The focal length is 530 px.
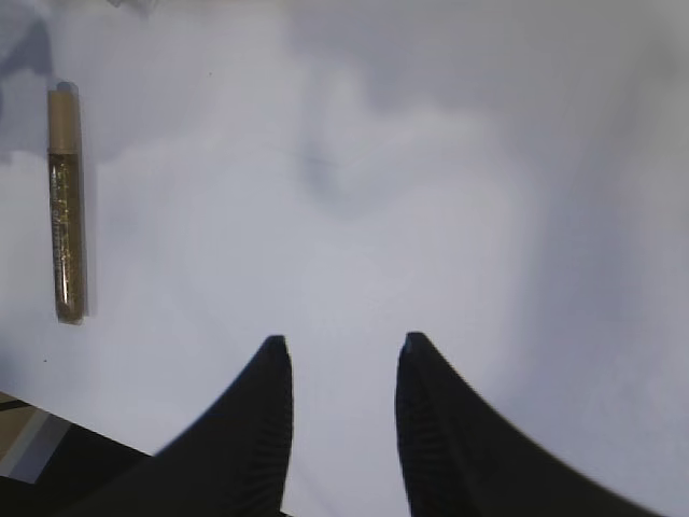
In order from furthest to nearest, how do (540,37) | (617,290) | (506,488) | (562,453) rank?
1. (562,453)
2. (617,290)
3. (540,37)
4. (506,488)

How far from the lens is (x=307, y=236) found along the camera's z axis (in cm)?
28.5

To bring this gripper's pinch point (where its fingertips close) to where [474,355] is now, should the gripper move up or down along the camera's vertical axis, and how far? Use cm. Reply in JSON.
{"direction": "down", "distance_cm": 3.9}

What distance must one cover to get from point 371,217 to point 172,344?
0.459ft

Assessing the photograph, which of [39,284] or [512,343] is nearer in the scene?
[512,343]

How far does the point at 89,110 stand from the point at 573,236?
0.855 ft

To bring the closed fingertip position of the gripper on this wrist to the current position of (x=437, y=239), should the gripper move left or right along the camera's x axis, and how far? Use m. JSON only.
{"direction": "right", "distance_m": 0.049}

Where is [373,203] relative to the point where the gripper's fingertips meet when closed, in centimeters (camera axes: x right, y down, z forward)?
(1.5, -4.4, 15.5)

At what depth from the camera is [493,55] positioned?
25.3cm

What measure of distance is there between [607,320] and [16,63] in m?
0.339

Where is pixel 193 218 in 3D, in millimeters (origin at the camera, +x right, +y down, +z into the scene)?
(-84, -11, 291)

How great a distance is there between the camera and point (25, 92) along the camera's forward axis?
0.287 m

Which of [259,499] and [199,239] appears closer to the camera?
[259,499]

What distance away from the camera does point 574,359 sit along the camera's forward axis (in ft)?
0.924

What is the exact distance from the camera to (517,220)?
26.9cm

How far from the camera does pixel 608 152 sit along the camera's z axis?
257mm

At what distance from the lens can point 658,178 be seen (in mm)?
256

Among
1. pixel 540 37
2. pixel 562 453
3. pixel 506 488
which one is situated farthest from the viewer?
pixel 562 453

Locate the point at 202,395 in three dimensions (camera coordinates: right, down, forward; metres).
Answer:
(-0.085, 0.093, 0.315)

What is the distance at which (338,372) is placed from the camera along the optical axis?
301mm

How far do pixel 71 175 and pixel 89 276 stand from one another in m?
0.060

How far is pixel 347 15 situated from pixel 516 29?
0.080m

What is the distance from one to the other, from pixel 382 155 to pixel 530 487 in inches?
8.59

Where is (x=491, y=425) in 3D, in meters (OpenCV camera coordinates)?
(0.022, 0.028, 0.081)

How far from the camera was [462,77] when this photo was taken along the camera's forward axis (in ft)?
0.843

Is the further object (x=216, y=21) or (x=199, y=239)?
(x=199, y=239)

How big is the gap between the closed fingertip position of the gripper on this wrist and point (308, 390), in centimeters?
19.6
